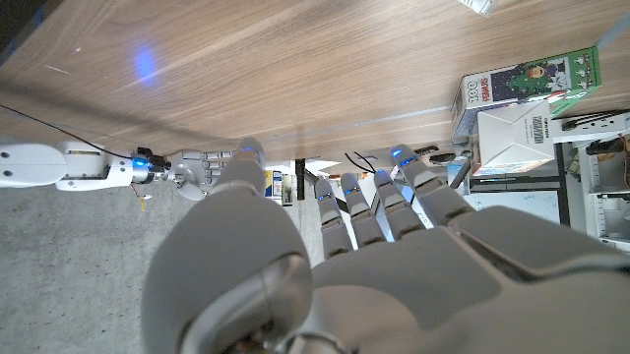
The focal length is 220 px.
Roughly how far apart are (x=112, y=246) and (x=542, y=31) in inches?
47.92

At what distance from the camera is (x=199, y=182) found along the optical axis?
23.83 inches

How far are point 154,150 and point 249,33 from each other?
71.7 cm

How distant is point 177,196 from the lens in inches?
39.82

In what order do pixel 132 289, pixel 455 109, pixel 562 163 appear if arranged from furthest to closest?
pixel 562 163, pixel 132 289, pixel 455 109

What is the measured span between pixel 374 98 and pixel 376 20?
18.7 cm

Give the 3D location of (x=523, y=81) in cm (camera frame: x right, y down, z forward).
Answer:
(31.5, -15.0, 33.2)

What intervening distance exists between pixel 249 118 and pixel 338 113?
0.209 m

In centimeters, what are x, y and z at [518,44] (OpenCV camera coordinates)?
(27.2, -17.7, 29.3)

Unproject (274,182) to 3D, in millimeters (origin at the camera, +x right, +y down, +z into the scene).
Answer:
(-255, -31, 1326)

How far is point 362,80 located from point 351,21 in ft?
0.406

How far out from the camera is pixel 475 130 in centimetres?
39.4

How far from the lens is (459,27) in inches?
10.36

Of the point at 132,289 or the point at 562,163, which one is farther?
the point at 562,163

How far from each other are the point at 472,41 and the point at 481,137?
0.483ft

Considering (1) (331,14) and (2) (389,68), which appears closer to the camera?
(1) (331,14)

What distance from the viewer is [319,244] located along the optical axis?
7.428 ft

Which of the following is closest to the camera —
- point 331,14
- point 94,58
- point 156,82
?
point 331,14

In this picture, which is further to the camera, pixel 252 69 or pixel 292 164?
pixel 292 164

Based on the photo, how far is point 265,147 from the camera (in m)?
0.756

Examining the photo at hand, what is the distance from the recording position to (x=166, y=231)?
963 mm

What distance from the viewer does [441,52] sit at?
1.002 feet

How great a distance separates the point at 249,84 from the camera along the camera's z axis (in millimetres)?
374
